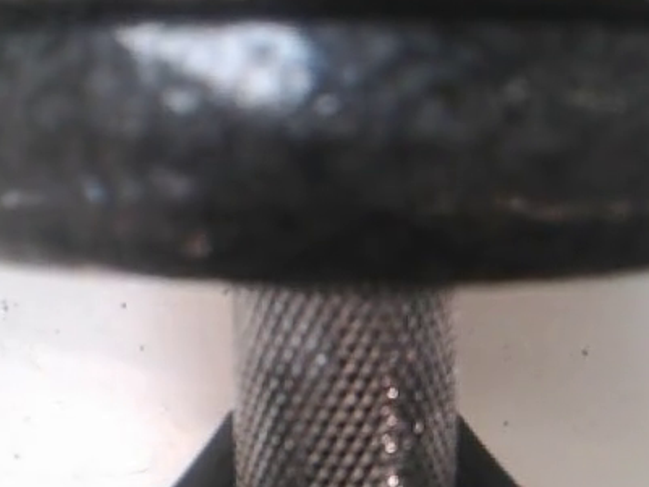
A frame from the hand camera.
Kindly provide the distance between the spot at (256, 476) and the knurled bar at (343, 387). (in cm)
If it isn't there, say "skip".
1.4 cm.
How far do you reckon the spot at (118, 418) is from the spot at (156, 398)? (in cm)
0.7 cm.
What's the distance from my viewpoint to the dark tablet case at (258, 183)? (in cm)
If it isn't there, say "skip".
skip
